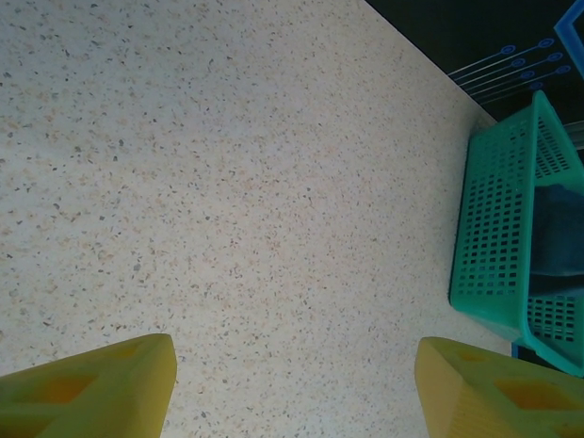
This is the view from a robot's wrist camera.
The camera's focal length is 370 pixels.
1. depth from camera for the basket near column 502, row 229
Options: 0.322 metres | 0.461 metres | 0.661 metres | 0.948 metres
0.461 metres
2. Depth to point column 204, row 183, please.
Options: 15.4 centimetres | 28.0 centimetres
28.0 centimetres
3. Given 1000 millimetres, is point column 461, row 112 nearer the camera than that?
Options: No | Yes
Yes
